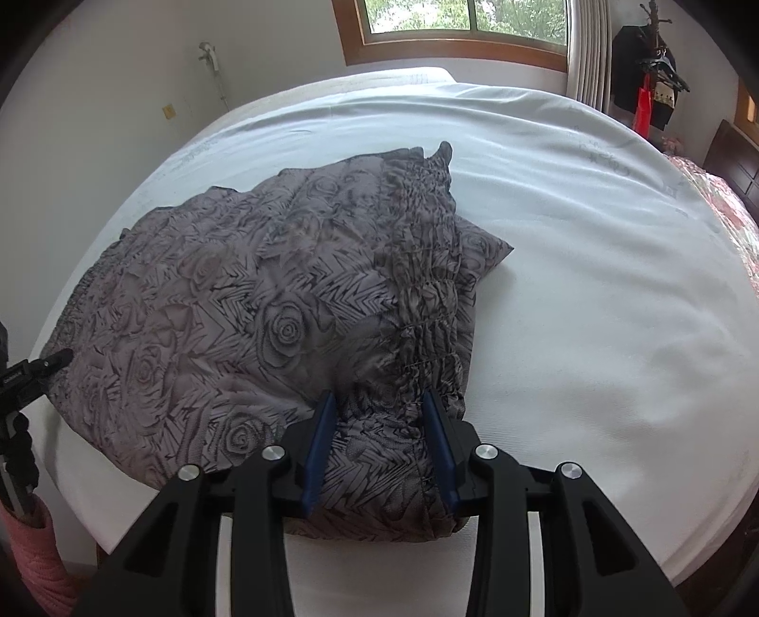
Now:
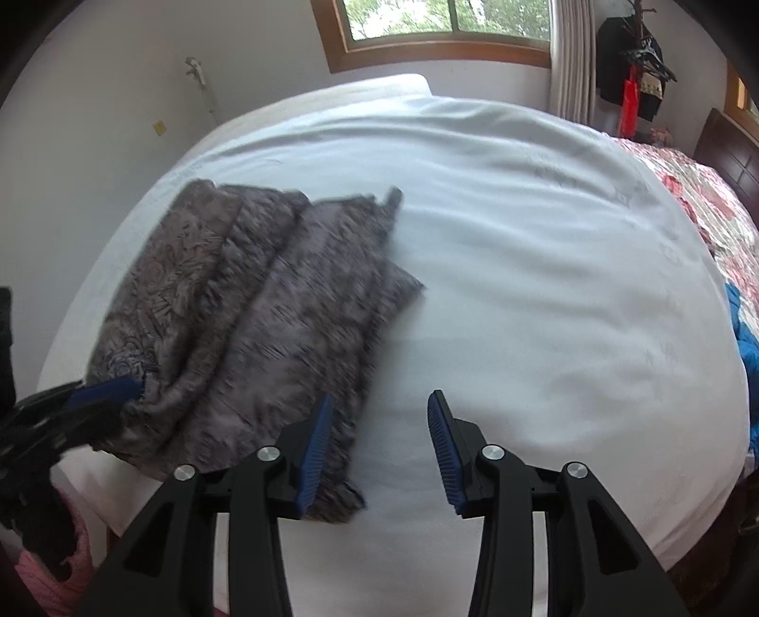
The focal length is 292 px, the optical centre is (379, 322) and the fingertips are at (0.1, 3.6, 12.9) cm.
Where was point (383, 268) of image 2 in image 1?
[460, 221]
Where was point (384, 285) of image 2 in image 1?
[468, 238]
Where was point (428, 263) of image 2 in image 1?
[511, 229]
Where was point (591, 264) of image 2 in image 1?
[662, 245]
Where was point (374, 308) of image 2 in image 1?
[462, 262]
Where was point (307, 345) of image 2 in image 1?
[391, 301]
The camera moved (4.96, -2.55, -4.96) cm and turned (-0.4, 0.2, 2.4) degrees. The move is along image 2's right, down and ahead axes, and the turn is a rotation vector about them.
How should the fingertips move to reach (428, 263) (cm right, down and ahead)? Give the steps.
In image 1: (511, 229)
Lens distortion: too large to triangulate
Depth by eye ~ 23.0 cm
Right of the camera ~ 3.9 cm
Down from the camera ~ -4.8 cm
From the fingertips = (right, down, depth) - fingertips = (3.9, -4.8, 23.0) - (0.1, 3.6, 12.9) = (3.8, -8.4, 10.1) cm
If I closed now, would that point be between the fingertips? no
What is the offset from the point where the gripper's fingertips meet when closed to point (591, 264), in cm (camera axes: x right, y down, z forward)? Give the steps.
In image 1: (662, 245)
Lens distortion: too large to triangulate
Depth by eye ~ 20.5 cm
Right of the camera ~ 18.8 cm
Down from the camera ~ -5.1 cm
From the fingertips = (right, down, depth) - fingertips = (18.8, -5.1, 20.5) - (0.1, 3.6, 12.9) = (18.7, -8.7, 7.6) cm
If I closed now, would that point be between the fingertips? no
